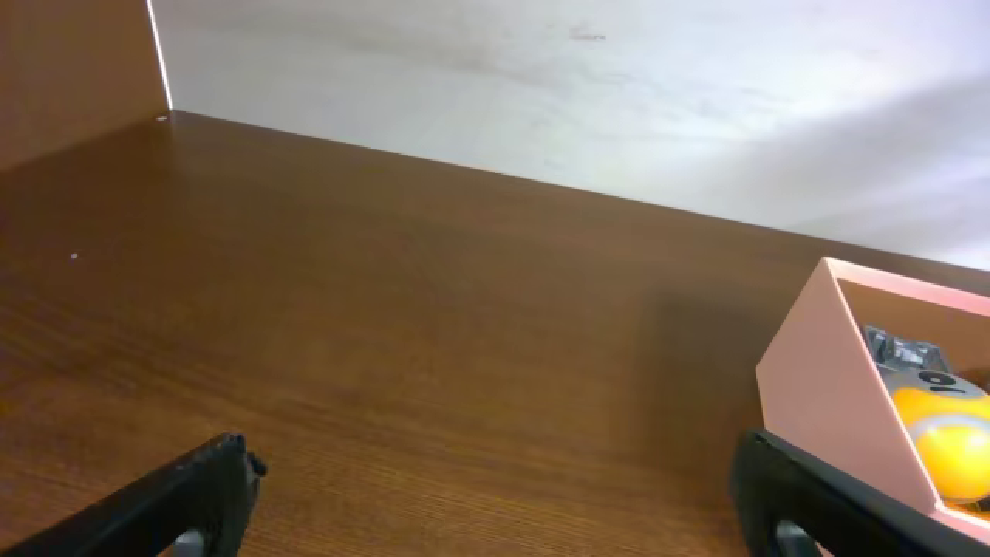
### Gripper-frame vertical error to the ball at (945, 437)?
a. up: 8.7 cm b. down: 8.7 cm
b. down: 8.7 cm

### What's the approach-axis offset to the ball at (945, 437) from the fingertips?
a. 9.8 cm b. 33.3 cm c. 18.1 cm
a. 9.8 cm

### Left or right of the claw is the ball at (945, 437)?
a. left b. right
b. right

